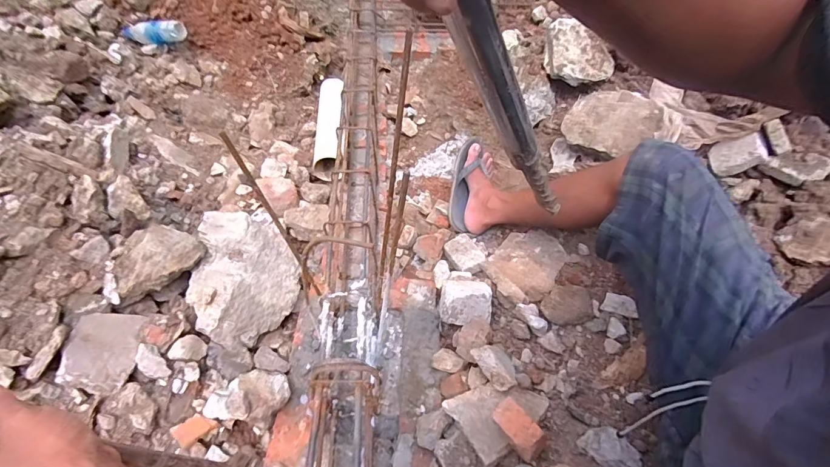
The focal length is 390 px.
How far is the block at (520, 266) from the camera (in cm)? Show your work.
Edge pixels: (554, 237), (502, 295)
Actual span ≈ 17.7 cm
Span in pixels = sqrt((554 - 502)^2 + (295 - 237)^2) = 78 px
Depth = focal length * actual span / span in pixels = 390 * 17.7 / 78 = 88.5 cm
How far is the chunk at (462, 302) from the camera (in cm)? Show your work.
Edge pixels: (438, 302), (491, 302)
Actual span ≈ 11.2 cm
Span in pixels = 491 - 438 = 53 px
Depth = focal length * actual span / span in pixels = 390 * 11.2 / 53 = 82.4 cm
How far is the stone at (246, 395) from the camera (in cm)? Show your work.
Edge pixels: (207, 399), (288, 399)
Actual span ≈ 15.1 cm
Span in pixels = 288 - 207 = 81 px
Depth = focal length * actual span / span in pixels = 390 * 15.1 / 81 = 72.7 cm
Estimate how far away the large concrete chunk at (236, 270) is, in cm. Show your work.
Edge pixels: (242, 211), (242, 346)
Actual span ≈ 28.7 cm
Span in pixels = 346 - 211 = 135 px
Depth = focal length * actual span / span in pixels = 390 * 28.7 / 135 = 82.9 cm
